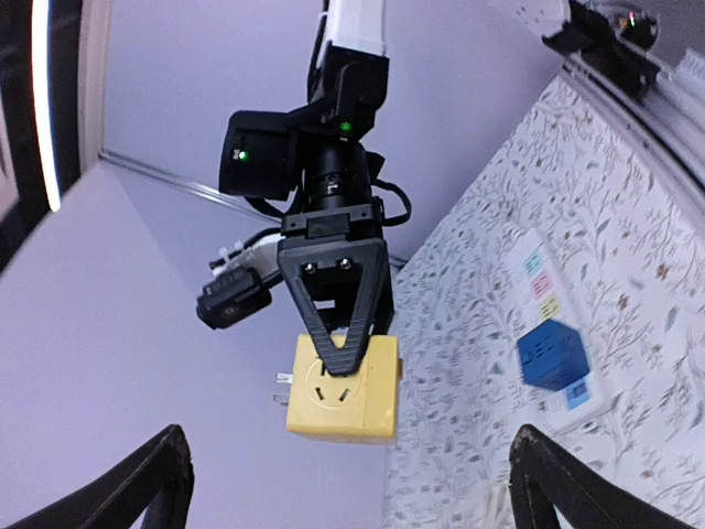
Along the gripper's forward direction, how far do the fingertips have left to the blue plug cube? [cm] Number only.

21.7

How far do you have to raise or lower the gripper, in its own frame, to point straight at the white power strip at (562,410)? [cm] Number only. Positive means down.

22.3

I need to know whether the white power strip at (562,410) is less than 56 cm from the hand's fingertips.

yes

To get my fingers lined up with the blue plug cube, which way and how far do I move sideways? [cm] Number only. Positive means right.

21.4

